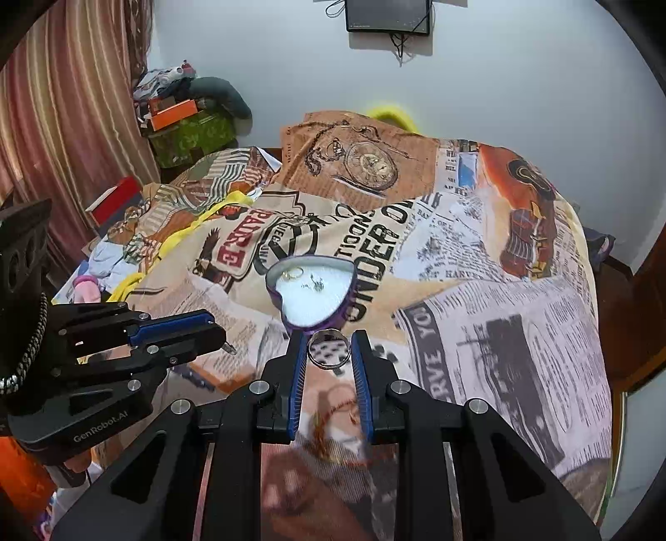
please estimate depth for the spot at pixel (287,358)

9.5 cm

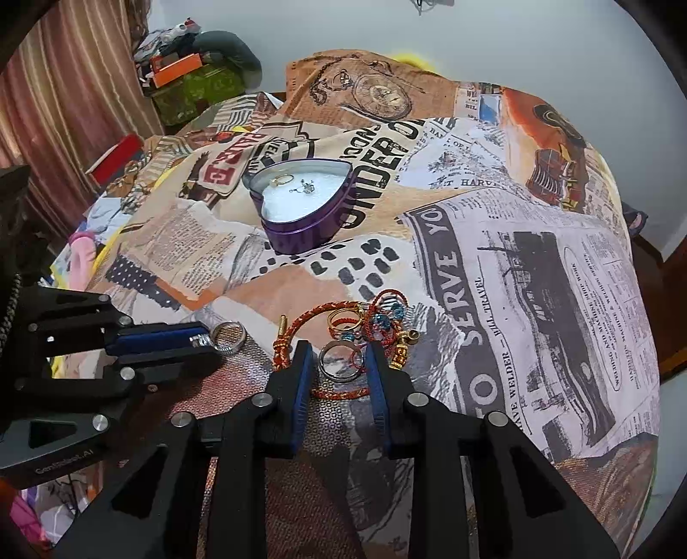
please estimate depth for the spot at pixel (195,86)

100.0 cm

